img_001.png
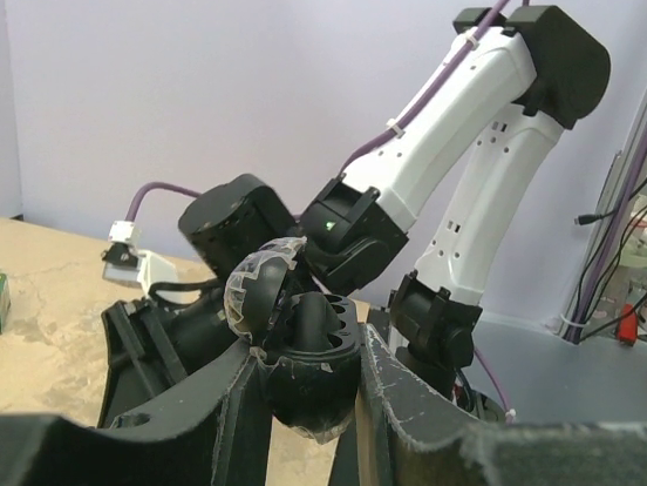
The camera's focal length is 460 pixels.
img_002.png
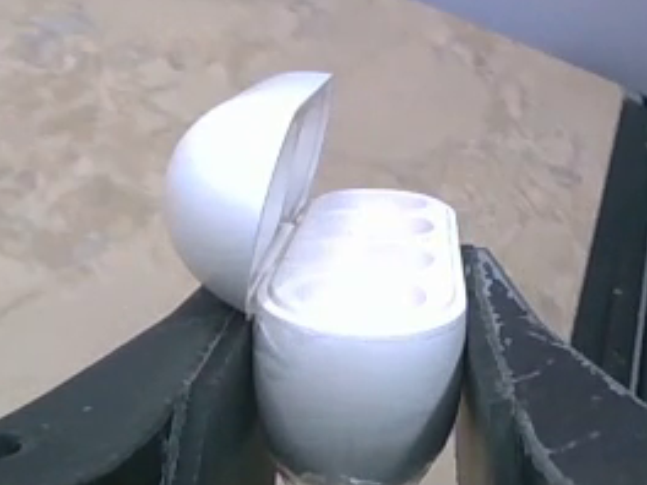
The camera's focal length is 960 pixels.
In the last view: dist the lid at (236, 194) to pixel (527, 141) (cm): 53.3
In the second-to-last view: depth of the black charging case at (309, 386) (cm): 10.7
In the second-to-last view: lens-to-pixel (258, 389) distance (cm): 10.3
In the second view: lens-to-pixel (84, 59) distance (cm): 56.4
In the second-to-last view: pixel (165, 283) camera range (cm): 36.6
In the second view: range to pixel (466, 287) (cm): 12.2
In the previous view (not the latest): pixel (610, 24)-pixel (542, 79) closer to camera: pixel (542, 79)
